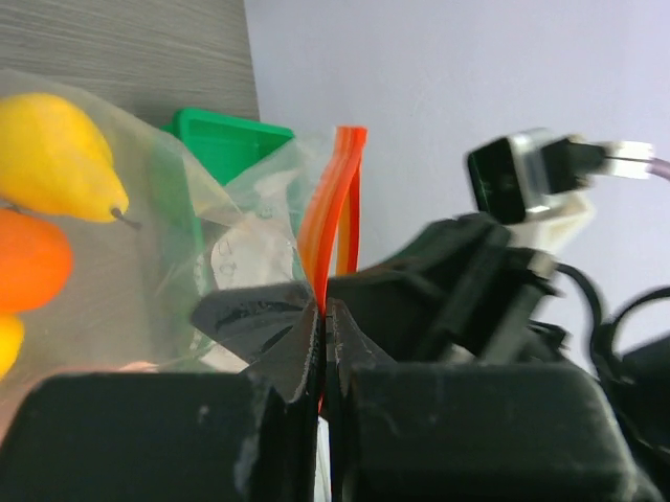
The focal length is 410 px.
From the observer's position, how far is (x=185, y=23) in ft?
1.590

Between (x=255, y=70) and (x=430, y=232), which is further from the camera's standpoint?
(x=255, y=70)

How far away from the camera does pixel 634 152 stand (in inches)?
6.89

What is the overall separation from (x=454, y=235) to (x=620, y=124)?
51.2cm

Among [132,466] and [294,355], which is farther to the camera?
[294,355]

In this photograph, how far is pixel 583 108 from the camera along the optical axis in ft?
1.757

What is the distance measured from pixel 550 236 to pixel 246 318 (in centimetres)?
13.2

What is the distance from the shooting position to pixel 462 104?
22.99 inches

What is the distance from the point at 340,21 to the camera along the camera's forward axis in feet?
1.999

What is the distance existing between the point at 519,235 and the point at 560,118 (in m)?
0.455

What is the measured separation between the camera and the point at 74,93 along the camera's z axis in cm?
35.6

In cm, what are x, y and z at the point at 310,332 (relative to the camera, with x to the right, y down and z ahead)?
(-0.7, 2.0, 10.7)

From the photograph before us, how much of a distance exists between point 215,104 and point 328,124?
0.621ft

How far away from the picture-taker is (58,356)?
1.117ft

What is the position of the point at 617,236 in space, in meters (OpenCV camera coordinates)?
(0.391, -0.023, 0.565)

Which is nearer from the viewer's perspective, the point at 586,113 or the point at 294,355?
the point at 294,355

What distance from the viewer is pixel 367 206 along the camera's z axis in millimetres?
669
